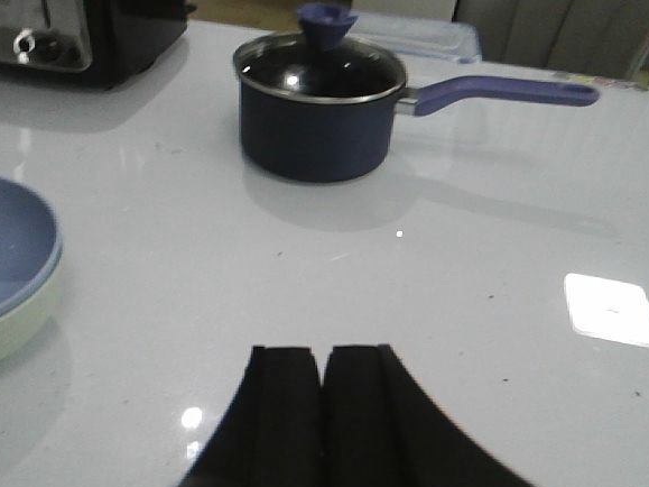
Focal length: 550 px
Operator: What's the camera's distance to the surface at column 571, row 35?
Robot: 56.1 inches
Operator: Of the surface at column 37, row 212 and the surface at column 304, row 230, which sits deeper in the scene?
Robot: the surface at column 304, row 230
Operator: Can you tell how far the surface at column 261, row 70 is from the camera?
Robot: 21.3 inches
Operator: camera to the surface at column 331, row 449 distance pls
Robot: 3.4 inches
